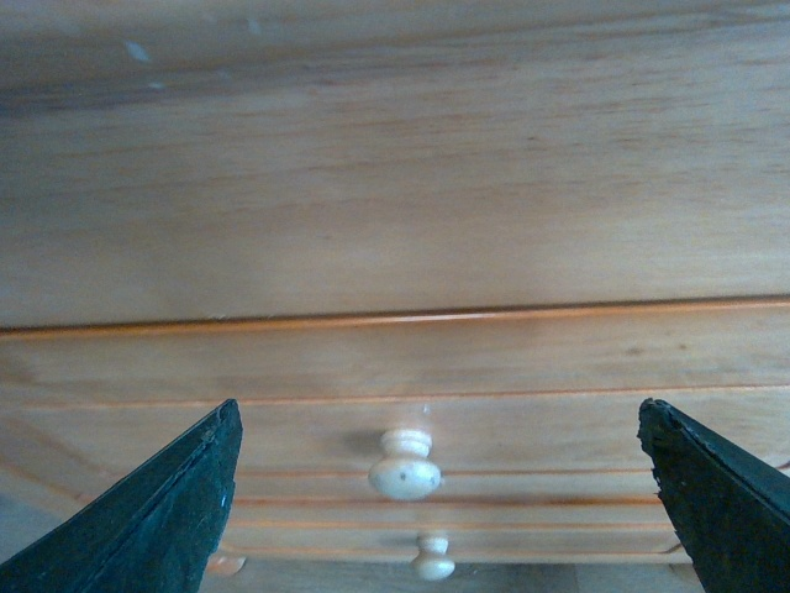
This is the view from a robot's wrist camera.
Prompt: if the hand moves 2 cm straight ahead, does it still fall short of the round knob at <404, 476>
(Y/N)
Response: Y.

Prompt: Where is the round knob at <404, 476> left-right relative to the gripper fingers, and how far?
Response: Left 0.5 cm.

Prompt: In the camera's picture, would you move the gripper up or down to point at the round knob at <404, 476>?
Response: Down.

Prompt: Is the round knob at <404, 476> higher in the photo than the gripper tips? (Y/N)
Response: N.

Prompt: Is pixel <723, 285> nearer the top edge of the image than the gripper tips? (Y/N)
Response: Y.

